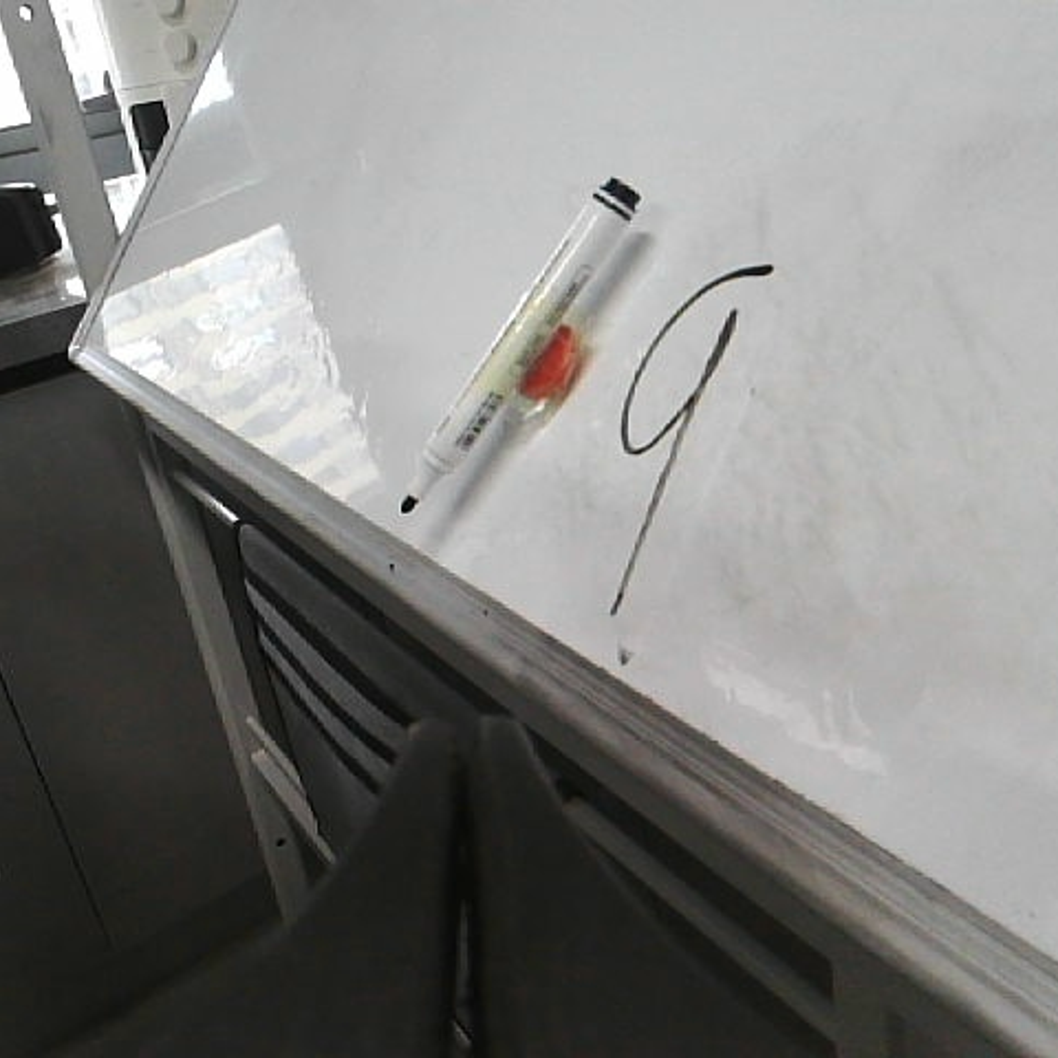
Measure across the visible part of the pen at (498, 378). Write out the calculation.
Physical span ≈ 14.5 cm
Edge pixels: (409, 512), (627, 185)
Span in the image = sqrt((627 - 409)^2 + (512 - 185)^2) = 393 px
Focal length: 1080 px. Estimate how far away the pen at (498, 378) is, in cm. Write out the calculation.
Depth = focal length * physical span / span in the image = 1080 * 14.5 / 393 = 39.8 cm
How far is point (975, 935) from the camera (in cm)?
22.3
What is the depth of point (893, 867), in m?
0.240
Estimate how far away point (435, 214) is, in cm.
49.2
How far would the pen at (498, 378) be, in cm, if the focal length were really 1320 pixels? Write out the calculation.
Depth = focal length * physical span / span in the image = 1320 * 14.5 / 393 = 48.7 cm
